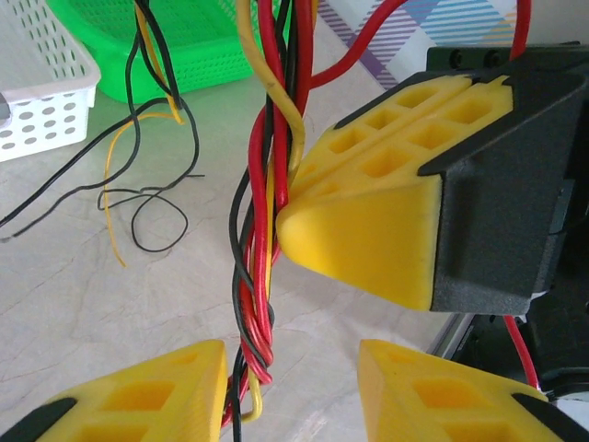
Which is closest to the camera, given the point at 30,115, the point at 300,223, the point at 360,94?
the point at 300,223

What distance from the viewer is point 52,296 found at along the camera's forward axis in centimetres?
25.7

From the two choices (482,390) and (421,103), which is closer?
(482,390)

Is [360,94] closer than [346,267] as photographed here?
No

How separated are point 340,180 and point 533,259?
2.00 inches

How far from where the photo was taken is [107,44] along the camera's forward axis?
259 millimetres

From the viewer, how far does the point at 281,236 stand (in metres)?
0.090

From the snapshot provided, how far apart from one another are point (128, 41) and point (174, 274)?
0.263 m

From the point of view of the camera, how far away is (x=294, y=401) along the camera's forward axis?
300mm

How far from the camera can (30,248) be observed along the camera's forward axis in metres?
0.264

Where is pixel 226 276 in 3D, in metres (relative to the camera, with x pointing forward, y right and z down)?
(0.323, -0.056, 0.049)

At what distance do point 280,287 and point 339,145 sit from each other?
0.831ft

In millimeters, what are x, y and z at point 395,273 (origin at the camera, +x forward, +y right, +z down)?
(81, 24, 11)

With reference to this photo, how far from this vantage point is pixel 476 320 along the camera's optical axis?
0.419 meters

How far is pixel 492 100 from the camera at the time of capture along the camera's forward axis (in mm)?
82

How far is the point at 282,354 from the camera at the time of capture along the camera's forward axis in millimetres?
313

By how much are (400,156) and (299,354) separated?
0.273m
